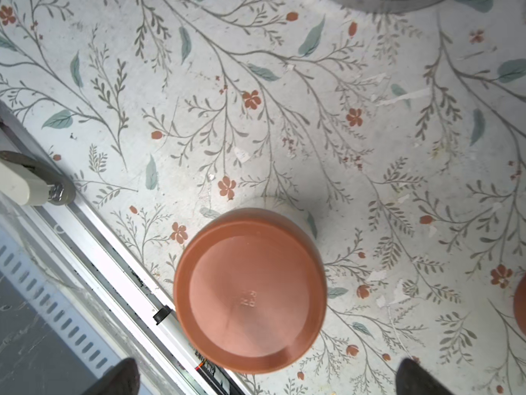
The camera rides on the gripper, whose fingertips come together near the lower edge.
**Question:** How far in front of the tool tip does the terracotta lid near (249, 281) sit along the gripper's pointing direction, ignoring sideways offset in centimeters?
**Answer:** 4.0cm

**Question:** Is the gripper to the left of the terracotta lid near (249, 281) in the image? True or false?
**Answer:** false

